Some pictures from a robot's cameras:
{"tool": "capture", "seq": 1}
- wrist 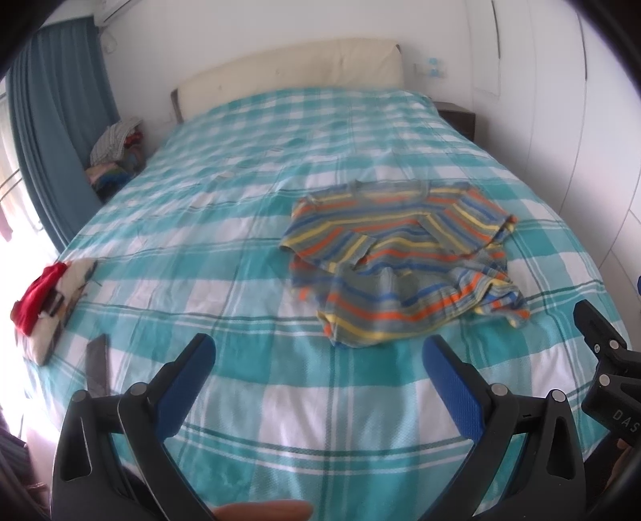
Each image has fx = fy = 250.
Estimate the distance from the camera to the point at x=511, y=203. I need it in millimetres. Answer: 411 mm
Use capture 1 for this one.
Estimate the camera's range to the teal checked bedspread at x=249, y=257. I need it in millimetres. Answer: 434 mm
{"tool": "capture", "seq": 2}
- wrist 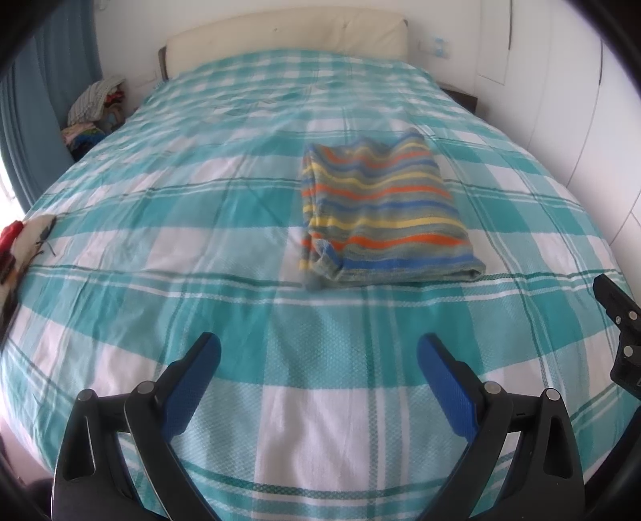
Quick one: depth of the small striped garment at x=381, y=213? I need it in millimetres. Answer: 243 mm
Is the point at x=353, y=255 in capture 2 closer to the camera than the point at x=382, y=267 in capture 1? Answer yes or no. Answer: yes
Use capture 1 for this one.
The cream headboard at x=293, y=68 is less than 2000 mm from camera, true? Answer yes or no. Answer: yes
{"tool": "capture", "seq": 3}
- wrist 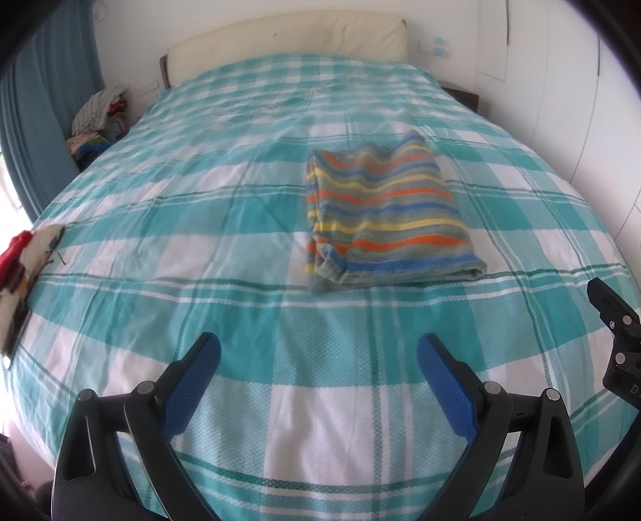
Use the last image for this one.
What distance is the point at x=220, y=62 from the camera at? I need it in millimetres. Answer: 1093 mm
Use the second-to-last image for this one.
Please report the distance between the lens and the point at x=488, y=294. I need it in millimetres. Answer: 198 mm
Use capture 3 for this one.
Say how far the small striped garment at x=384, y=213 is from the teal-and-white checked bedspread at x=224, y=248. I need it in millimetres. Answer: 183 mm
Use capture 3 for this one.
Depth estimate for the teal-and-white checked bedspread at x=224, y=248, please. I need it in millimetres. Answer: 271 mm
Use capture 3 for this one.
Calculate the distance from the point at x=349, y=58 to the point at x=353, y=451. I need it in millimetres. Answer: 1660 mm
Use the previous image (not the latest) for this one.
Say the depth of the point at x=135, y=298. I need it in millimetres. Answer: 210 mm
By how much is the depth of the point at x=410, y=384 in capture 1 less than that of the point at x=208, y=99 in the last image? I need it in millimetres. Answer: 774 mm
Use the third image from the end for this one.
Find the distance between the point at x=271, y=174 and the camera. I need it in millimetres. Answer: 692 mm
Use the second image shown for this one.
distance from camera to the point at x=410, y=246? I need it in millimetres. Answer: 211 mm
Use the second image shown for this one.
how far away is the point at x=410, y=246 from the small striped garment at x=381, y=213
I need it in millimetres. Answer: 52 mm
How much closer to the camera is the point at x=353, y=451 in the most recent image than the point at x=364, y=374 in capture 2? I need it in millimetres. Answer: 31 mm
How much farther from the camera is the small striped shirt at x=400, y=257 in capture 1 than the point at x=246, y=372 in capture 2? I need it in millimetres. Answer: 199 mm
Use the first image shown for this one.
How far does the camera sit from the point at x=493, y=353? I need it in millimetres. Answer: 236 mm
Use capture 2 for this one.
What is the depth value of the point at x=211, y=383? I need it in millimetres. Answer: 161 mm
